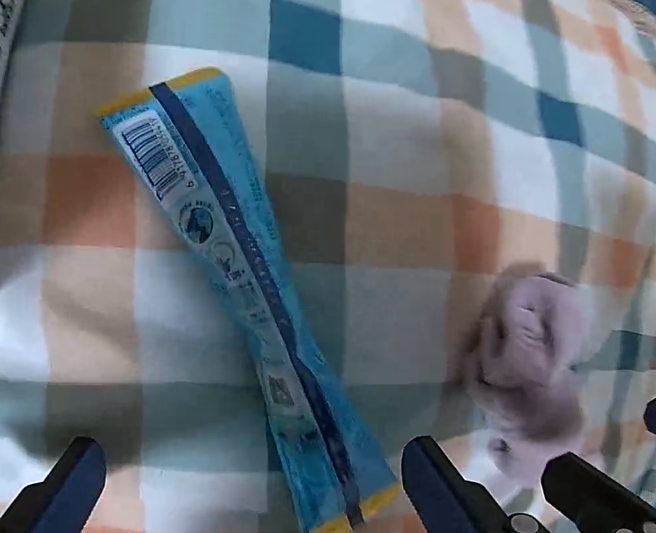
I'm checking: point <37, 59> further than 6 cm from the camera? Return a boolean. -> true
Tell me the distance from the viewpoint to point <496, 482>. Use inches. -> 7 in
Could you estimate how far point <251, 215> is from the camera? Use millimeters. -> 124 mm
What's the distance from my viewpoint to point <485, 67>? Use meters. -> 0.17 m
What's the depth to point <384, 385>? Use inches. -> 6 in
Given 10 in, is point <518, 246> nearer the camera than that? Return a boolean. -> true
